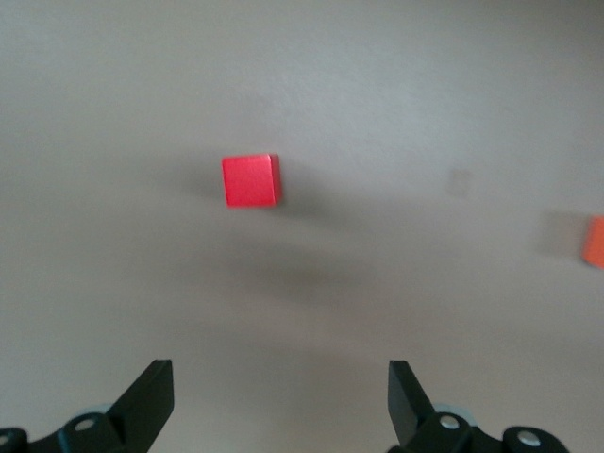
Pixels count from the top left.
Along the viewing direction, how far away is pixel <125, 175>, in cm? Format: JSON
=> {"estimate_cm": 39.9}
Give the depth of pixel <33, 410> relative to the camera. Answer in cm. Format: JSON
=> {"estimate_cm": 49.1}
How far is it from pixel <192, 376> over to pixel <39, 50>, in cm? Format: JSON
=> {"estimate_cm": 40.1}
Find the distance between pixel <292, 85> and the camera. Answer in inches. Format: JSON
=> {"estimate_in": 14.4}
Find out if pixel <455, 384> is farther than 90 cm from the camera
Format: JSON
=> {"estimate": false}
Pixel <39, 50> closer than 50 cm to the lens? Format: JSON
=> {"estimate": true}
